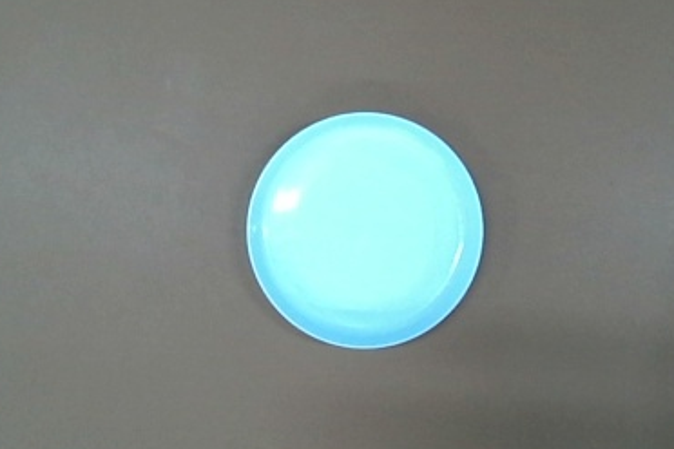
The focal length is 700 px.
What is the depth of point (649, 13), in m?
0.58
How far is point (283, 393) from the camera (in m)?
0.57
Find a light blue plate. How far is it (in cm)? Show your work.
Pixel: (363, 236)
Edges: (247, 230), (482, 230)
Size in the image = 482 - 247 = 235 px
Real size ≈ 18.6 cm
Depth = focal length × real size / size in the image = 700 × 18.6 / 235 = 55.4 cm
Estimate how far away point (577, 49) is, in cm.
57.5
